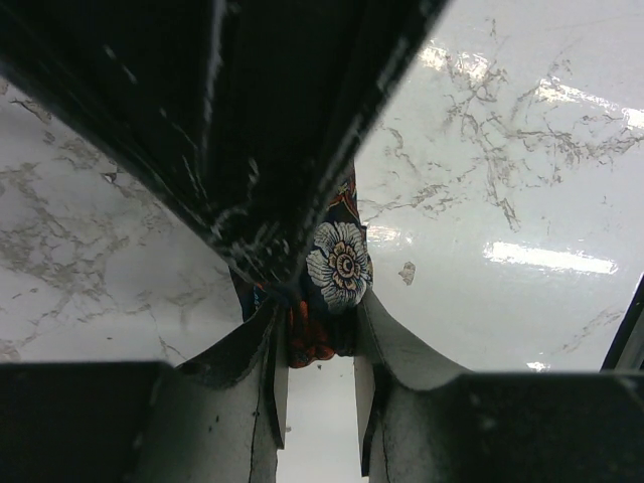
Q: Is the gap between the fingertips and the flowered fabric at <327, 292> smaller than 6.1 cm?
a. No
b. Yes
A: b. Yes
